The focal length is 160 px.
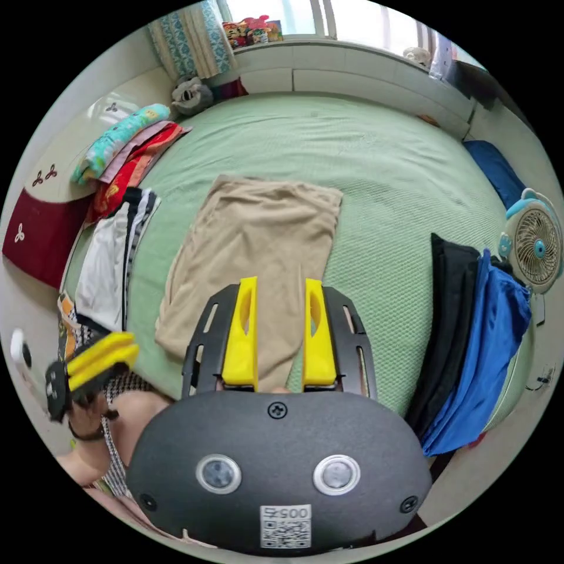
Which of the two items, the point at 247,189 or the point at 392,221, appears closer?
the point at 392,221

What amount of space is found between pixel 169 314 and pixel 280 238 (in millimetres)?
245

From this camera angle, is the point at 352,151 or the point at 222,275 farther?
the point at 352,151

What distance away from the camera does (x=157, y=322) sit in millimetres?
259

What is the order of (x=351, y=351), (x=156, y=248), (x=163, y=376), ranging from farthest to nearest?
(x=156, y=248)
(x=163, y=376)
(x=351, y=351)

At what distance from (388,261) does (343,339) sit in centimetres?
22.1

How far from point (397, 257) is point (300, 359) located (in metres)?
0.222

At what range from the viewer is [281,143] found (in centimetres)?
36.1

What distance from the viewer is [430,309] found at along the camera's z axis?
201mm

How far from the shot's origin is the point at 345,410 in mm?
43

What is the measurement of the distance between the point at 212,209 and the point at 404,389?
47.6 cm

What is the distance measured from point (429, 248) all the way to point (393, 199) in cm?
12.3

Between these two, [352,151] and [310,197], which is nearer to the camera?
[310,197]

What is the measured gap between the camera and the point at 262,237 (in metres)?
0.273

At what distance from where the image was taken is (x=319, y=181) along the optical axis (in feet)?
0.966

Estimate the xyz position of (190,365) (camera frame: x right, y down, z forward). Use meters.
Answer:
(-0.043, 0.037, 0.063)

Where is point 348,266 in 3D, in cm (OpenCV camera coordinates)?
(9.9, -2.9, 23.9)

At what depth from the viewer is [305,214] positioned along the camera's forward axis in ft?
0.904

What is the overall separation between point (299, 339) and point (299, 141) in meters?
0.499

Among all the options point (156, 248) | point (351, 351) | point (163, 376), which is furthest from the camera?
point (156, 248)

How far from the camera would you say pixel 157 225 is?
12.50 inches

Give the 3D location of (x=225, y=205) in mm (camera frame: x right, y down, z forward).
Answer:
(-121, -165, 304)

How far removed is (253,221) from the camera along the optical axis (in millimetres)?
285
